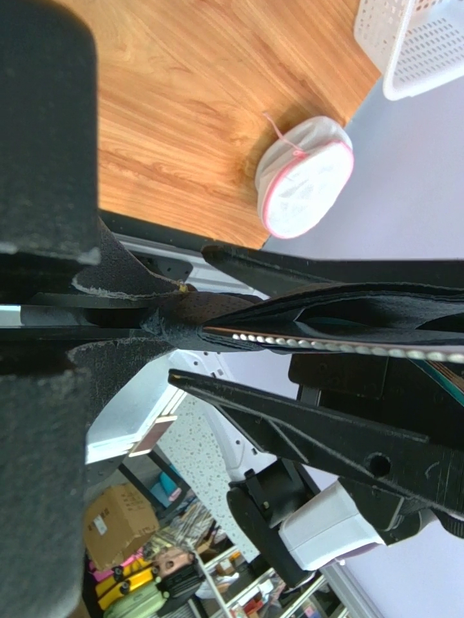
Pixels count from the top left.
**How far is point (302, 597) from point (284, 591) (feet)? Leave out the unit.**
0.6

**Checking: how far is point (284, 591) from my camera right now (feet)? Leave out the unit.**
14.1

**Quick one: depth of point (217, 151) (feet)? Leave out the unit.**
1.9

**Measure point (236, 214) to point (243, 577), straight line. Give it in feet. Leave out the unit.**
15.2

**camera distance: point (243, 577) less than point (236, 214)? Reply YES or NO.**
NO

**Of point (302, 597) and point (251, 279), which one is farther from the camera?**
point (302, 597)

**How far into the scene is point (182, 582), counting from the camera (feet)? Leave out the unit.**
12.6

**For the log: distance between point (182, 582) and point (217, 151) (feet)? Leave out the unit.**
14.2

